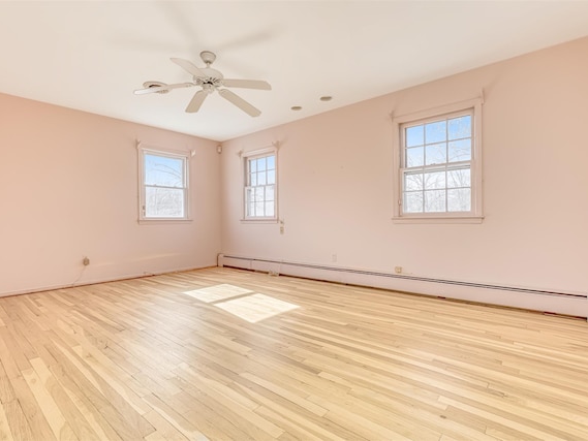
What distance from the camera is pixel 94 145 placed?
4.90 m

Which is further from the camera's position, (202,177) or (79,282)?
(202,177)

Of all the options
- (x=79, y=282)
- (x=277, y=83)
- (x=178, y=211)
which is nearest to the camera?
(x=277, y=83)

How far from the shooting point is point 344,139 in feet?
15.7

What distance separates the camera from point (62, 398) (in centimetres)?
170

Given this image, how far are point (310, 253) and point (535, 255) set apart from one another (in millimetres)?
3024

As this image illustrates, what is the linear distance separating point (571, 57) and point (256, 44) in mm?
3165

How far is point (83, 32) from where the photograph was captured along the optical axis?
2.76 meters

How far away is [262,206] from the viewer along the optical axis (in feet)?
20.2

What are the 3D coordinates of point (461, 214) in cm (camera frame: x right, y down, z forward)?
(204, -8, 373)

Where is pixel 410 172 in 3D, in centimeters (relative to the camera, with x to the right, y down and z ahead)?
(160, -65, 420)

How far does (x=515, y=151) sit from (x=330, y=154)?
245 centimetres

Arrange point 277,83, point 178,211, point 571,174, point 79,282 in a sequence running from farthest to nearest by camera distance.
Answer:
point 178,211 → point 79,282 → point 277,83 → point 571,174

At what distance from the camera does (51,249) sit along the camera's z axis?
14.7 feet

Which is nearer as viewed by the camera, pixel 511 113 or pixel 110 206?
pixel 511 113

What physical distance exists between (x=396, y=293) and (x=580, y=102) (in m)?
2.82

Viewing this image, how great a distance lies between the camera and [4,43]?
288 cm

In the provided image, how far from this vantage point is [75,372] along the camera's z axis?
1.99 meters

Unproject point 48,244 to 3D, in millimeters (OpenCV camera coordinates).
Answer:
(-3657, 351, 4434)

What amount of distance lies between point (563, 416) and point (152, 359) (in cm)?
247

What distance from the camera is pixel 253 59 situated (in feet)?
10.8

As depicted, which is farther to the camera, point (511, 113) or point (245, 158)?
point (245, 158)

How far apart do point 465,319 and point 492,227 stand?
3.87 feet
